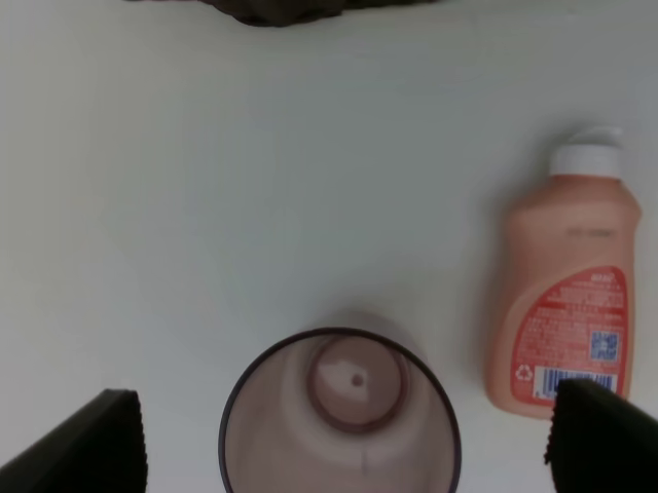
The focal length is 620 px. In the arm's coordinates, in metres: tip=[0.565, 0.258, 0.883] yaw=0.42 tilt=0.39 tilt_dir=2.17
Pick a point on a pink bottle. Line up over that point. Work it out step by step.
Pink bottle: pixel (571, 298)
Going straight down, the gripper lands at: (365, 309)
Error right in the image ≈ 0.078 m
Error up in the image ≈ 0.008 m
Image right, in the arm's axes = (cos(yaw), sin(yaw)) = (cos(0.42), sin(0.42)) = (0.913, 0.408)
Image up, in the arm's axes = (-sin(yaw), cos(yaw)) = (-0.408, 0.913)
Move = error right × image right + error up × image up = 0.078 × (0.913, 0.408) + 0.008 × (-0.408, 0.913) = (0.068, 0.039) m
Goal = tip + move = (0.565, 0.258) + (0.068, 0.039) = (0.633, 0.297) m
Length of the move = √(0.068² + 0.039²) = 0.078 m
Lined up to begin with (within 0.02 m)? 0.078 ≥ 0.02, so no
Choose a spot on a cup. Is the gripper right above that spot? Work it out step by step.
Cup: pixel (339, 422)
Going straight down, the gripper lands at: (365, 309)
Error right in the image ≈ -0.012 m
Error up in the image ≈ -0.051 m
Image right, in the arm's axes = (cos(yaw), sin(yaw)) = (cos(0.42), sin(0.42)) = (0.913, 0.408)
Image up, in the arm's axes = (-sin(yaw), cos(yaw)) = (-0.408, 0.913)
Move = error right × image right + error up × image up = -0.012 × (0.913, 0.408) + (-0.051) × (-0.408, 0.913) = (0.010, -0.051) m
Goal = tip + move = (0.565, 0.258) + (0.010, -0.051) = (0.575, 0.207) m
Length of the move = √(0.010² + (-0.051)²) = 0.052 m
Lined up (within 0.02 m)? 0.052 ≥ 0.02, so no
